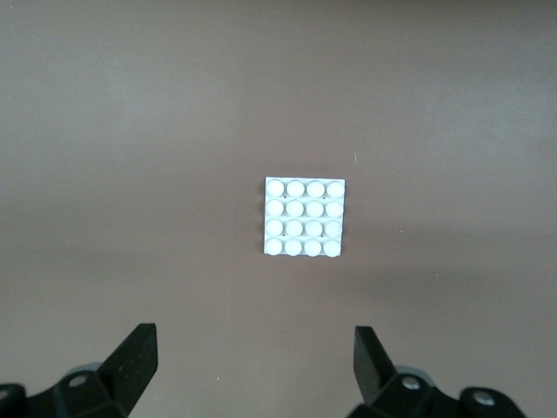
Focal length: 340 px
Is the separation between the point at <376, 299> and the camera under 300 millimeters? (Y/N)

N.

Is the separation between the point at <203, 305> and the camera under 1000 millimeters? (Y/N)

Y.

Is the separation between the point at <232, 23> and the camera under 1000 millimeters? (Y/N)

Y.

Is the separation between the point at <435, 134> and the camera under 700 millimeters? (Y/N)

Y.

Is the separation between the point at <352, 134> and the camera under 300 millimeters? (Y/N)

N.

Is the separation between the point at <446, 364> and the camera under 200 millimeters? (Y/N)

N.

